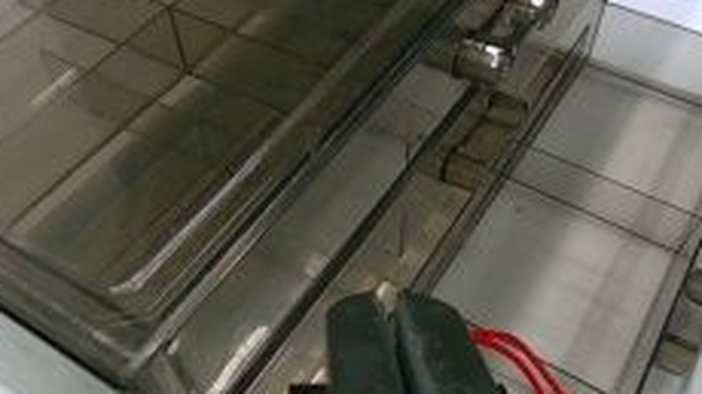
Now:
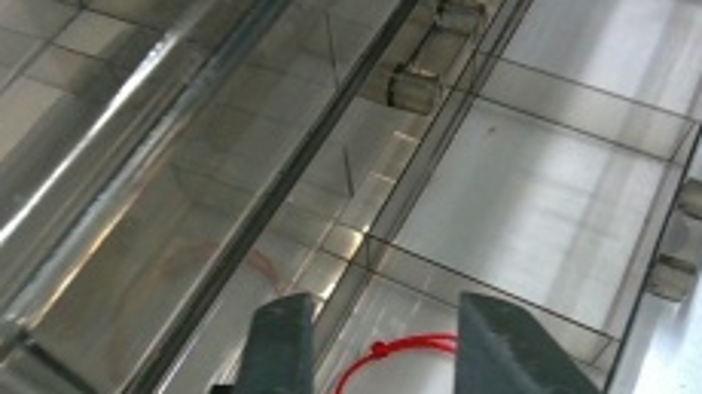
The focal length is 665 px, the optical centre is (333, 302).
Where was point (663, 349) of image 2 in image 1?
out of view
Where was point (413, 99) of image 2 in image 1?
[463, 177]
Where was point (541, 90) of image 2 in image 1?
[565, 178]
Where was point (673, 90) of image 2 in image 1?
[682, 189]
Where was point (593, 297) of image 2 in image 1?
[604, 365]
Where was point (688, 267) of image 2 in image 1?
[691, 346]
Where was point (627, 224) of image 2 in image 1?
[636, 304]
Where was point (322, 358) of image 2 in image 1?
out of view
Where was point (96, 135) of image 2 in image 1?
[234, 187]
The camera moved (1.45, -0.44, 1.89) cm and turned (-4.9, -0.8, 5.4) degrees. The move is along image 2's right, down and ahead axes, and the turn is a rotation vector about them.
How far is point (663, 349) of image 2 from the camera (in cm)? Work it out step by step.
In image 1: out of view, so can't triangulate
Depth ≈ 17.4 cm
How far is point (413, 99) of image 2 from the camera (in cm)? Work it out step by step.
In image 1: (463, 177)
Lens distortion: small
Without the rotation = (463, 177) rotated by (4.9, 0.8, -5.4) degrees = (460, 104)
Disparity in x = 460 − 413 = 47 px
Pixels from centre = 460 − 333 = 127 px
Depth = (focal length × move right − pixels from centre × move ahead) ÷ disparity = (665 × 1.45 − 127 × 1.89) ÷ 47 = (964.25 − 240.03) ÷ 47 = 724.22 ÷ 47 = 15.4 cm
